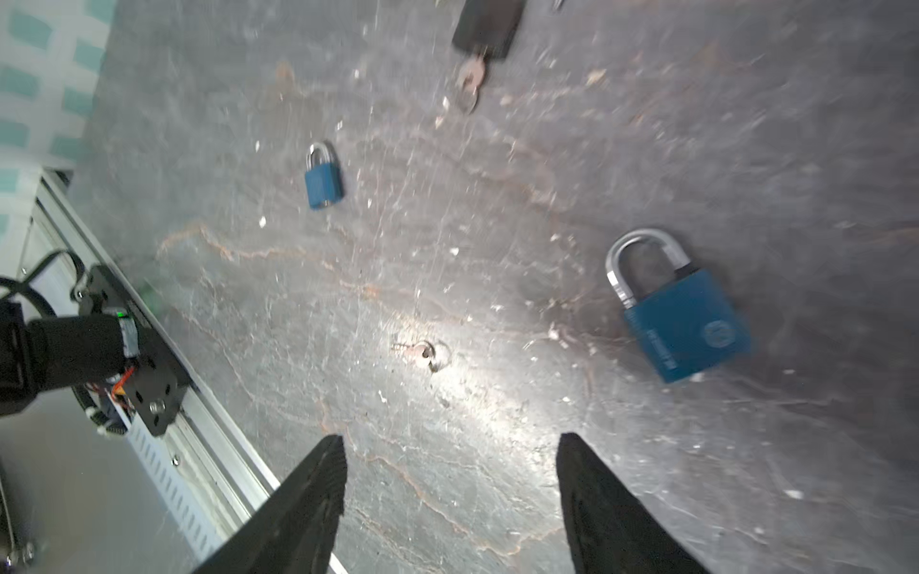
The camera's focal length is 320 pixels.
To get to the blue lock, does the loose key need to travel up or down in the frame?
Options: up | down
up
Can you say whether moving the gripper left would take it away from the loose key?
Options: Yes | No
No
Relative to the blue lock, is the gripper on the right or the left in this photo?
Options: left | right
right
